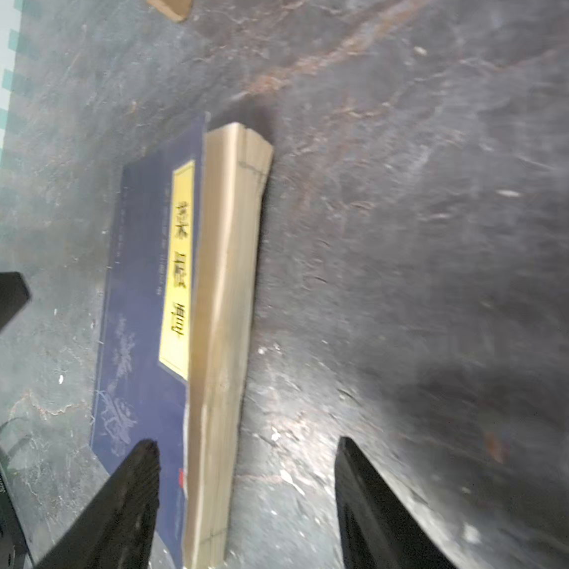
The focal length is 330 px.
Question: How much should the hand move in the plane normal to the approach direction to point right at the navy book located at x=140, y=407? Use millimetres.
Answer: Left 58 mm and down 61 mm

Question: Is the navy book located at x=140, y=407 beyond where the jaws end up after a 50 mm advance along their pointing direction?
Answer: Yes

